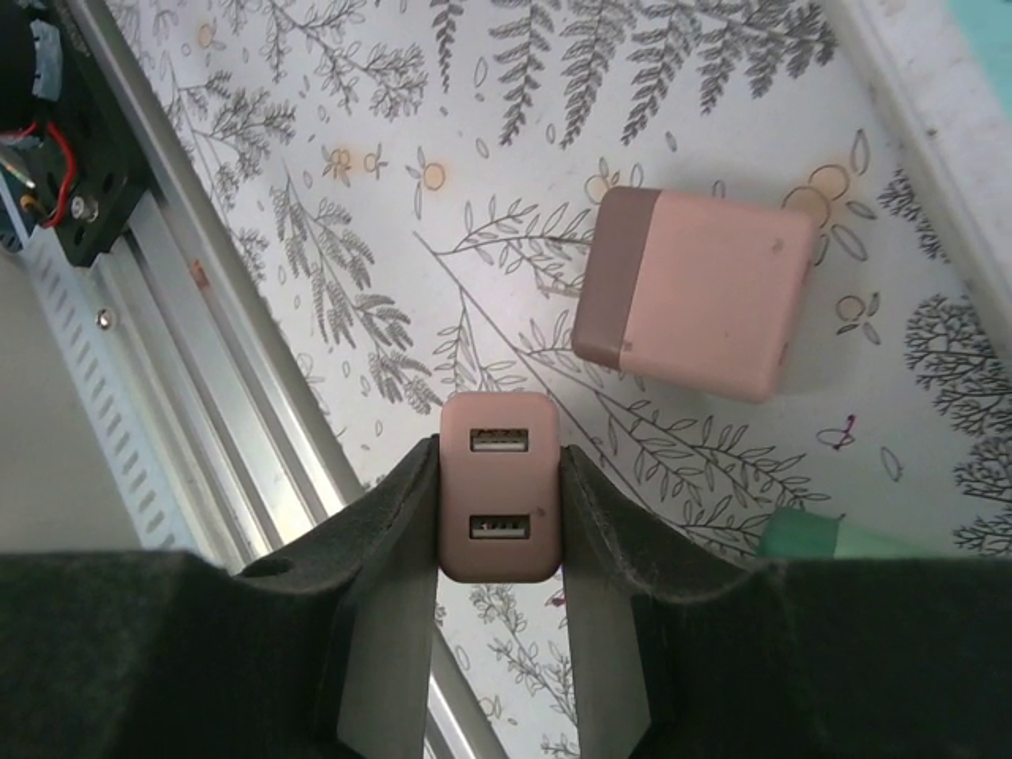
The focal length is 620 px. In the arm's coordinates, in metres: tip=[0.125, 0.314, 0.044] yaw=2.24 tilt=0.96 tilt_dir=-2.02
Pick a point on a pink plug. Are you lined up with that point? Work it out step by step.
Pink plug: pixel (498, 509)
Going straight down, the gripper lands at: (565, 440)
Gap right in the picture ≈ 0.012 m (as if seen from straight overhead; perspective puts the point's pixel left of the landing spot)
Gap up in the picture ≈ -0.008 m
Picture right, in the arm's axes = (cos(yaw), sin(yaw)) = (cos(2.24), sin(2.24)) = (-0.620, 0.784)
Picture up, in the arm's axes = (-sin(yaw), cos(yaw)) = (-0.784, -0.620)
Move = gap right × picture right + gap up × picture up = 0.012 × (-0.620, 0.784) + (-0.008) × (-0.784, -0.620) = (-0.001, 0.014) m
Goal = tip + move = (0.125, 0.314) + (-0.001, 0.014) = (0.124, 0.328) m
Length of the move = √((-0.001)² + 0.014²) = 0.014 m
Lined up (within 0.02 m)? 0.014 < 0.02, so yes
